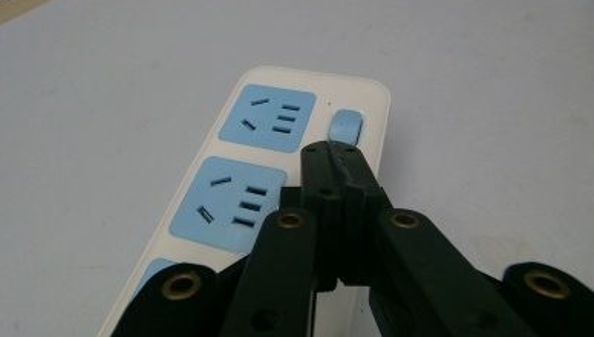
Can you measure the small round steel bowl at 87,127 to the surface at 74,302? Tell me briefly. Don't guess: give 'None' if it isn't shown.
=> None
